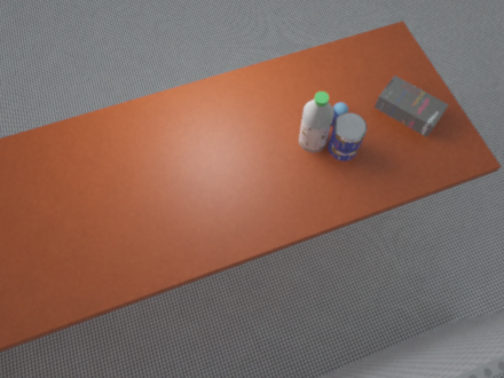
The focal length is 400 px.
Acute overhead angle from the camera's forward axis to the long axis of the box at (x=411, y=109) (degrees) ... 49
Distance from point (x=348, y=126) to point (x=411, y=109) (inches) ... 8
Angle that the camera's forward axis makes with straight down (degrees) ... 23
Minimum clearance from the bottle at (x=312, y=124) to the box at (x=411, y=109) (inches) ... 6
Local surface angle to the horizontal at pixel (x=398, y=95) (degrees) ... 0
